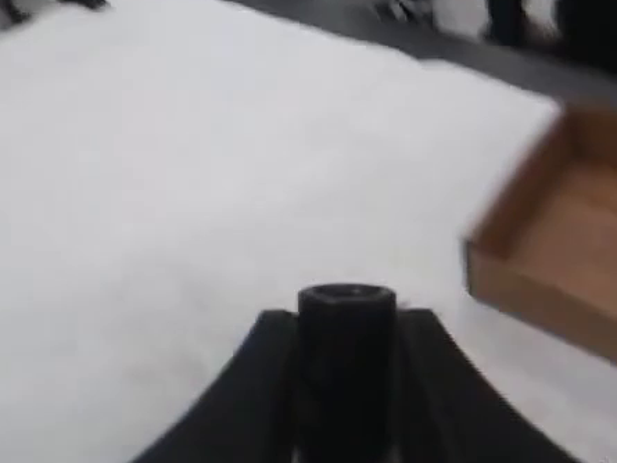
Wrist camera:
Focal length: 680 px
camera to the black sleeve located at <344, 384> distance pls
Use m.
0.109 m.
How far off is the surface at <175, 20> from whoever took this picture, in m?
0.708 m.
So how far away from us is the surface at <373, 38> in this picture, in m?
0.632 m.
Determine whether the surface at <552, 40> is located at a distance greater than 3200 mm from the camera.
No.
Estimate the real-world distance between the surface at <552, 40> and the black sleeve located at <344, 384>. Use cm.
170.7 cm.
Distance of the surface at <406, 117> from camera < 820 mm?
Yes.
